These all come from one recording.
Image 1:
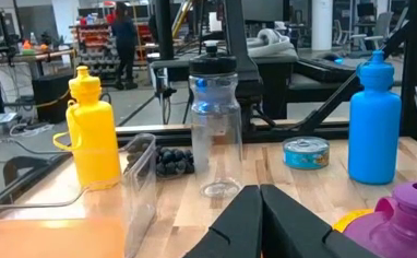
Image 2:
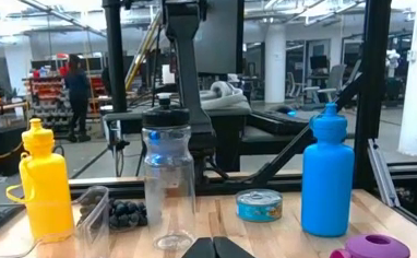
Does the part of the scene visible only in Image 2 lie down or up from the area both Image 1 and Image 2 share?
up
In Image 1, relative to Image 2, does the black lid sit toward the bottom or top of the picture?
top
